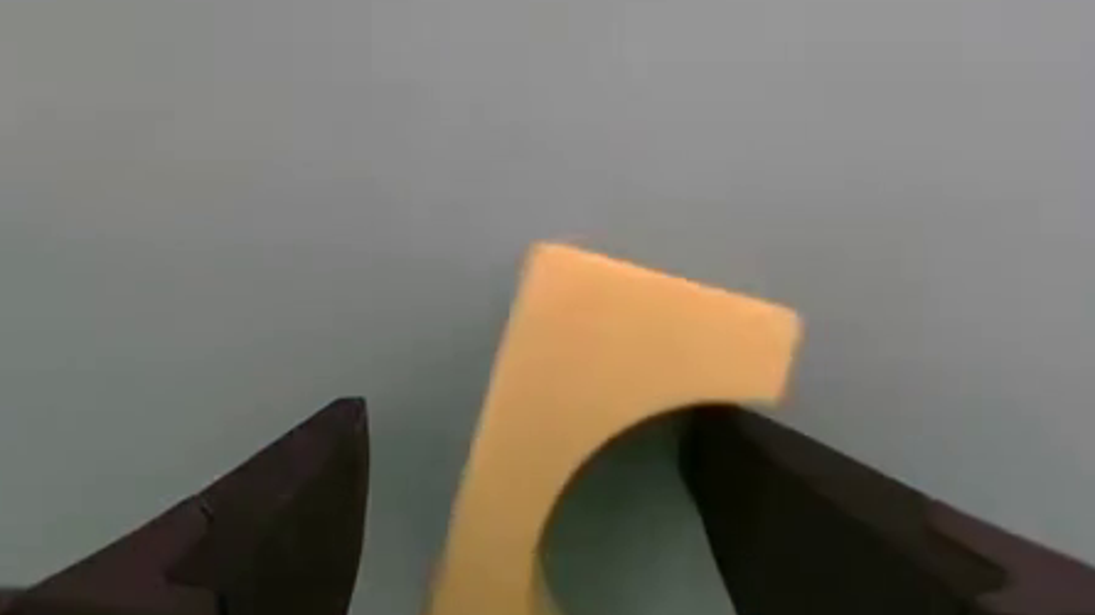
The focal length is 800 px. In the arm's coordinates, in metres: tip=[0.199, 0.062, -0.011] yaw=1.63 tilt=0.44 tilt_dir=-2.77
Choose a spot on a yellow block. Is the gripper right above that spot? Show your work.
Yellow block: pixel (611, 372)
Where the gripper would land: (532, 427)
Offset right in the image: about 0.009 m
Offset up in the image: about 0.010 m
Image right, in the arm's axes = (cos(yaw), sin(yaw)) = (cos(1.63), sin(1.63)) = (-0.059, 0.998)
Image up, in the arm's axes = (-sin(yaw), cos(yaw)) = (-0.998, -0.059)
Move = offset right * image right + offset up * image up = 0.009 * (-0.059, 0.998) + 0.010 * (-0.998, -0.059) = (-0.011, 0.008) m
Goal = tip + move = (0.199, 0.062) + (-0.011, 0.008) = (0.188, 0.070) m
Distance to move = sqrt((-0.011)^2 + 0.008^2) = 0.014 m
Lined up (within 0.02 m)? 0.014 < 0.02, so yes
